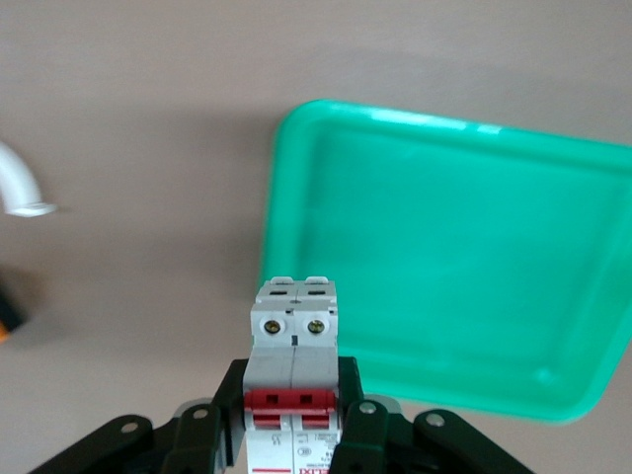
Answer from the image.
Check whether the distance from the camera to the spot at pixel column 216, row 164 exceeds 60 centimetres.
No.

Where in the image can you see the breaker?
column 294, row 340

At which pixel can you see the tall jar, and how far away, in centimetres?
No tall jar visible.

